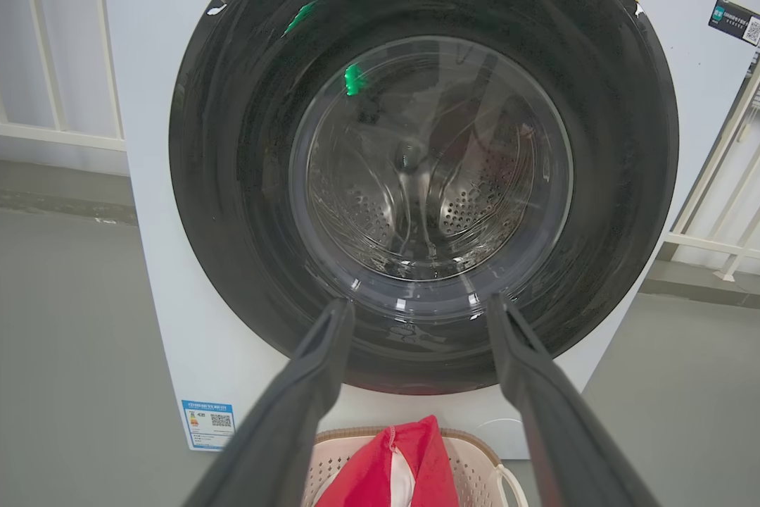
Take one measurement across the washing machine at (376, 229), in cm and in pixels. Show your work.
Actual span: about 52.1 cm
Edges: (140, 229), (666, 229)
Span in the image = 666 - 140 = 526 px
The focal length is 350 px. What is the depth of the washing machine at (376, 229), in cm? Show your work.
Depth = focal length * actual span / span in the image = 350 * 52.1 / 526 = 34.7 cm
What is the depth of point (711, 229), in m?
1.106
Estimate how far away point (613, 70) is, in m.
0.276
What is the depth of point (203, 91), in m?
0.254
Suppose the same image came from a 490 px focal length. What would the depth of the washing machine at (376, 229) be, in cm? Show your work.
Depth = focal length * actual span / span in the image = 490 * 52.1 / 526 = 48.5 cm
